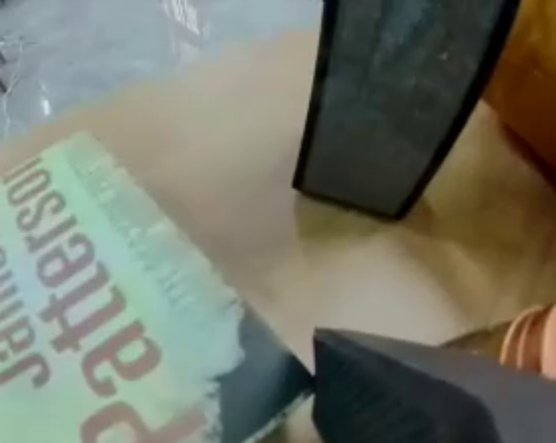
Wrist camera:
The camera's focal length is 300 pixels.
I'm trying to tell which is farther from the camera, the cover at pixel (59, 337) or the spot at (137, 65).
spot at (137, 65)
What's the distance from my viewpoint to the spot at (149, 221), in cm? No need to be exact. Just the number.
13
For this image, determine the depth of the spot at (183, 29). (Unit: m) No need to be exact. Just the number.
1.24
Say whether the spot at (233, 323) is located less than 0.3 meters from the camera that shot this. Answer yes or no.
Yes.
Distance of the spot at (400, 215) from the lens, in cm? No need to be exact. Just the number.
18
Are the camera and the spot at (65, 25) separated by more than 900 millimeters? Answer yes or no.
Yes.
